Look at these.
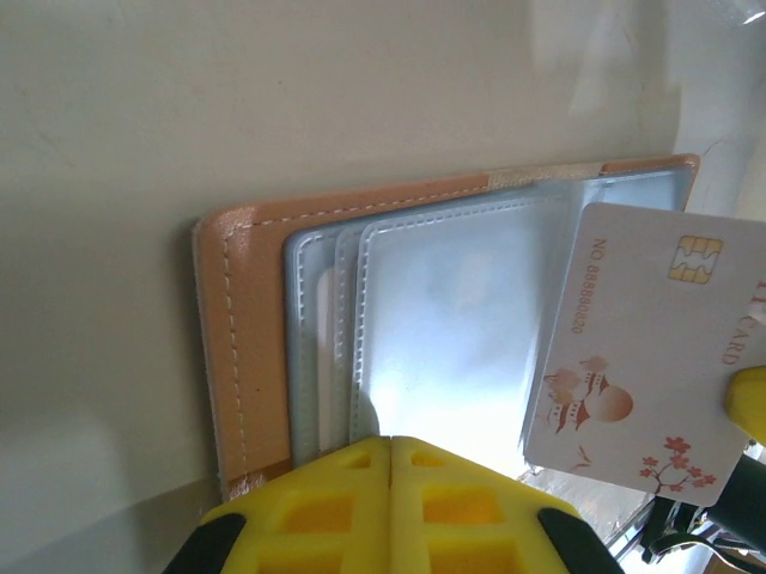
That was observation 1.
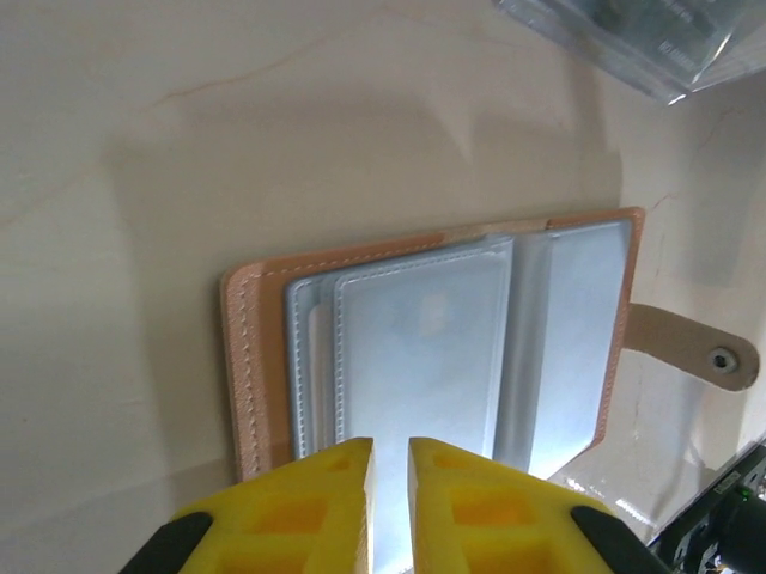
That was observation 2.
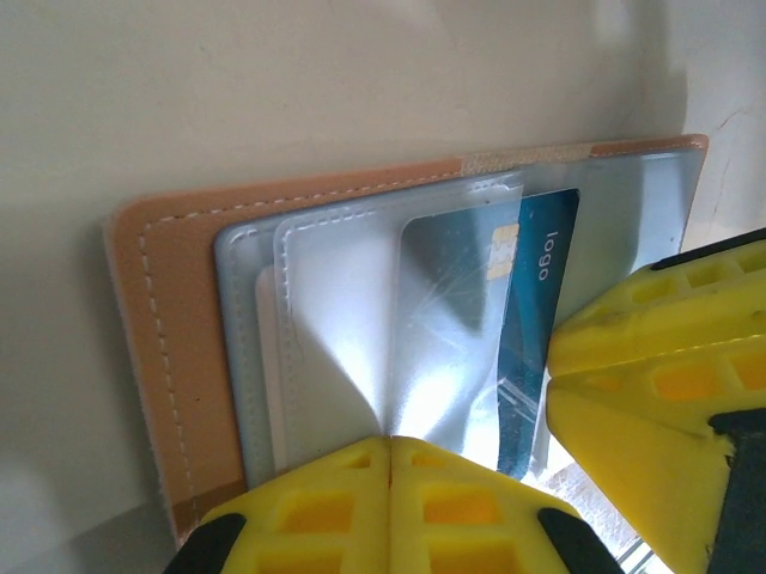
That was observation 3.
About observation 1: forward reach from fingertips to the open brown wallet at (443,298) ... 1.2 cm.
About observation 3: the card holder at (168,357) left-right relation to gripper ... Left.
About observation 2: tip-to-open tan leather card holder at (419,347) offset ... 0.7 cm right; 0.6 cm up; 3.2 cm forward.
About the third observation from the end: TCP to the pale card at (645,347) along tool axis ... 2.9 cm.
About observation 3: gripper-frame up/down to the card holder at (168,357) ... 3.5 cm up.
